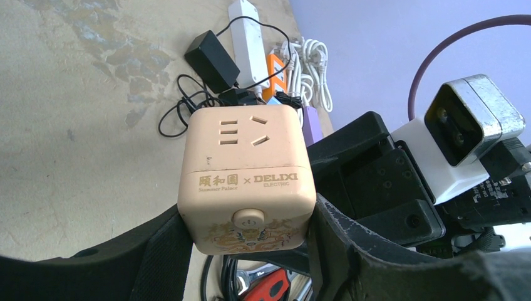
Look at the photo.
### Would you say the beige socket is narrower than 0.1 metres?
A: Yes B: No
A: Yes

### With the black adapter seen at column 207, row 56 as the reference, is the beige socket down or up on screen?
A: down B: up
A: down

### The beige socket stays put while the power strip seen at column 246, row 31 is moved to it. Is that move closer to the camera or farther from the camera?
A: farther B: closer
B: closer

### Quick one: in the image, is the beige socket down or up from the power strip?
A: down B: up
A: down

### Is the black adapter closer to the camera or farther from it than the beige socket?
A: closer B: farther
B: farther

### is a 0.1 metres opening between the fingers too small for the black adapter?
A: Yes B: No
B: No

